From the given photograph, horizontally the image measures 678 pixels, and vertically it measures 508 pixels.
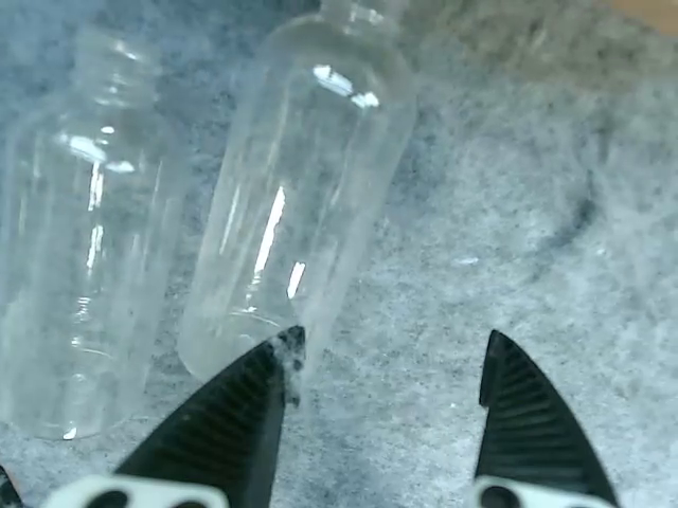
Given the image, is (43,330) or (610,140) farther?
(43,330)

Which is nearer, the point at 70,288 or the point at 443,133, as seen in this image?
the point at 443,133

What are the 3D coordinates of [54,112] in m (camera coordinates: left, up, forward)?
(0.086, 0.041, 0.138)

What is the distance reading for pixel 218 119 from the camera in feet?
0.453

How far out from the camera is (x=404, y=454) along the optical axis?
186mm

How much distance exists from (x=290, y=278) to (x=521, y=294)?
7.6 cm

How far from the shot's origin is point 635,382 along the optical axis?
17.0 centimetres

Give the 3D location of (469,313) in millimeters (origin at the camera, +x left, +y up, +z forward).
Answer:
(-40, -20, 161)

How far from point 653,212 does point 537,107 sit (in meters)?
0.049

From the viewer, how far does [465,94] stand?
5.27 inches

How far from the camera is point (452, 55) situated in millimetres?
130

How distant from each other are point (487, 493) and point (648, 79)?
0.118m

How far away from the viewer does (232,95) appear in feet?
0.445

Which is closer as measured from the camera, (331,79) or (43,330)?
(331,79)

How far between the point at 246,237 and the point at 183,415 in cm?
7.4

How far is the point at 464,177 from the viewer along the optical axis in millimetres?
143

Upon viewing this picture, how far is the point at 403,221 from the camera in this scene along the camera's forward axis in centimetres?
14.9

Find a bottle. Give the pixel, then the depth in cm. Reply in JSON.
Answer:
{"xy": [308, 180], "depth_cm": 14.5}
